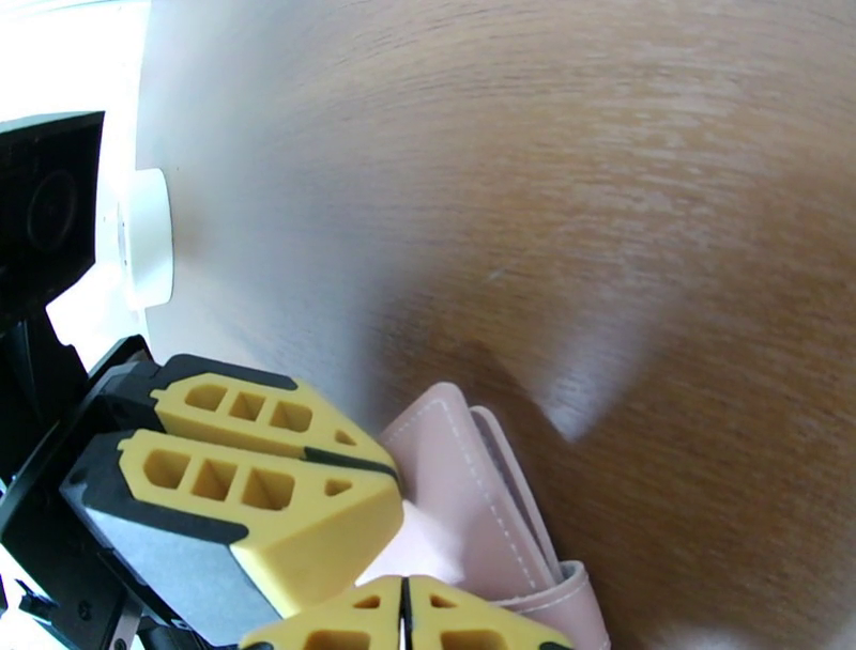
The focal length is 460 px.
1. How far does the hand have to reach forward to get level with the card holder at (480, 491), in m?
0.008 m.
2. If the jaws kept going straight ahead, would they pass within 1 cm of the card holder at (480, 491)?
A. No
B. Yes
A
